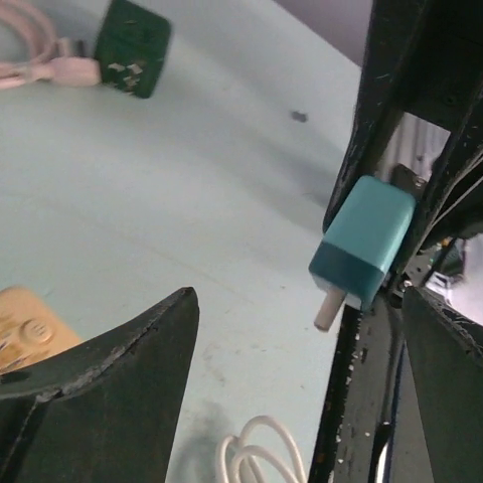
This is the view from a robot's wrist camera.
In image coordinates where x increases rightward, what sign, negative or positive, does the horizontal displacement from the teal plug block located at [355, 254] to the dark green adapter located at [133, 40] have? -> negative
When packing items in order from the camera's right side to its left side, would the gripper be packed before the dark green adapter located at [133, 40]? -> yes
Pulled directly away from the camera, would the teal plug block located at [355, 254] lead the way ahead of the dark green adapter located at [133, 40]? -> no
